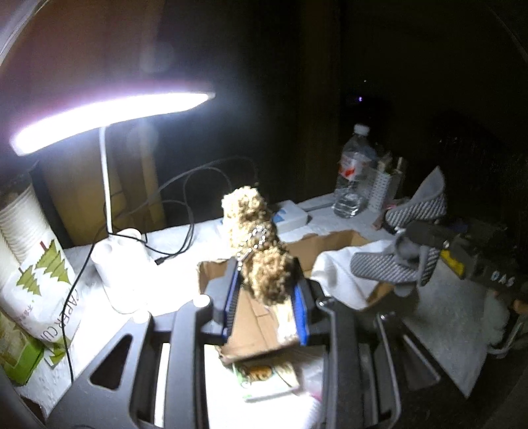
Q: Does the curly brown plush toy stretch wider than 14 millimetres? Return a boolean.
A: true
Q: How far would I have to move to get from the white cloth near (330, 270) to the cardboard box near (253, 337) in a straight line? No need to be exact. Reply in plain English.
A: approx 139 millimetres
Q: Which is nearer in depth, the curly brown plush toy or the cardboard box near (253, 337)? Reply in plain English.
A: the curly brown plush toy
